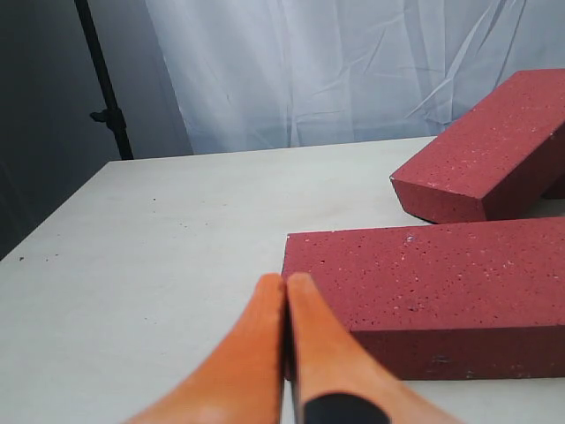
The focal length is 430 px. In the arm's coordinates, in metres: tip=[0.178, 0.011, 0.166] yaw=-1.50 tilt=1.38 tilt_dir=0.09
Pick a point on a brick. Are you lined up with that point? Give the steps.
Brick: pixel (485, 170)
Going straight down, the gripper lands: below the picture
Error right in the picture: about 0.180 m
Error up in the picture: about 0.279 m
Picture right, in the arm's axes = (cos(yaw), sin(yaw)) = (cos(-1.50), sin(-1.50)) = (0.071, -0.997)
Picture up, in the arm's axes = (-sin(yaw), cos(yaw)) = (0.997, 0.071)
Move = error right * picture right + error up * picture up = 0.180 * (0.071, -0.997) + 0.279 * (0.997, 0.071) = (0.291, -0.160) m
New position = tip + move = (0.178, 0.011) + (0.291, -0.160) = (0.469, -0.149) m
Length of the move = sqrt(0.291^2 + (-0.160)^2) = 0.332 m
Lined up (within 0.02 m)? 0.332 >= 0.02, so no
